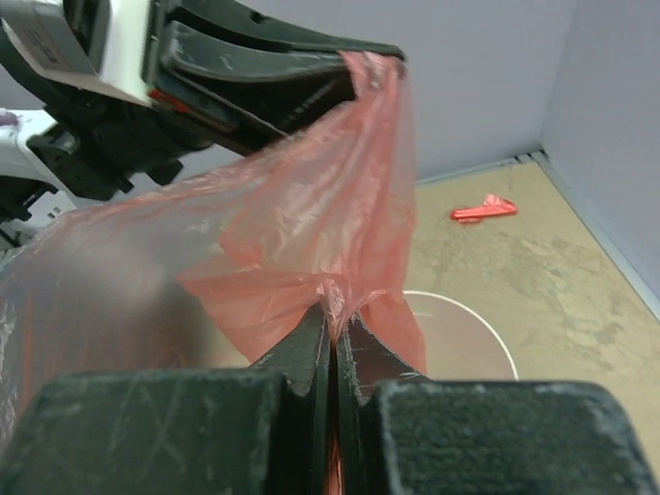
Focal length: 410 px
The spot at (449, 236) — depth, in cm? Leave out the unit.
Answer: 78
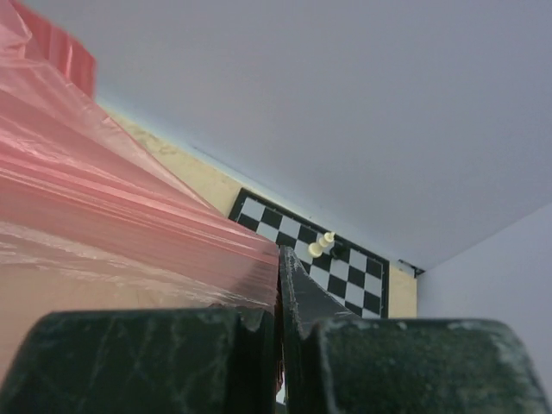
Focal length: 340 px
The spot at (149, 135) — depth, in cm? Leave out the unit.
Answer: 60
